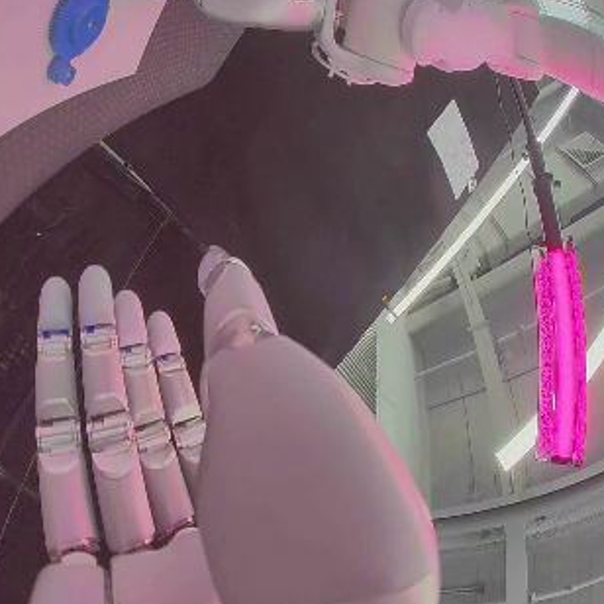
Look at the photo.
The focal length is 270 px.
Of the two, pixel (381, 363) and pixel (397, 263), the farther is pixel (381, 363).
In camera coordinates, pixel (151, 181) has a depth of 85.0 cm.
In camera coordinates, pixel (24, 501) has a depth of 31.3 cm.
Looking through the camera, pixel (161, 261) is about 80.7 cm away.
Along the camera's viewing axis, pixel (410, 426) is 227.3 cm out.
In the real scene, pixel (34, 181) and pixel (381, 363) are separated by 225.5 cm, point to point.
